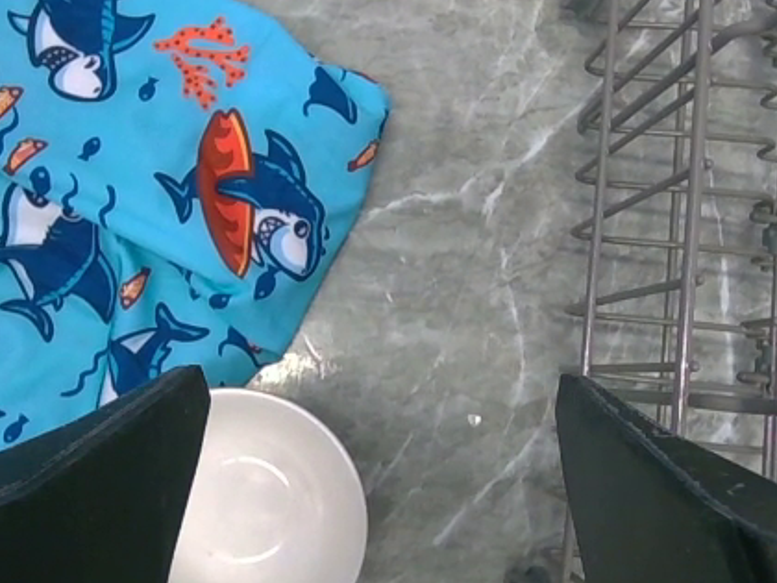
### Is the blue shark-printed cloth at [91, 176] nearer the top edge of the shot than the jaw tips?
yes

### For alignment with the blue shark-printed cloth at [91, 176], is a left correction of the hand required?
yes

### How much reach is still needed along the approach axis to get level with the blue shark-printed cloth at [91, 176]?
160 millimetres

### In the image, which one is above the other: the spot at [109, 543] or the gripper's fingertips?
the gripper's fingertips

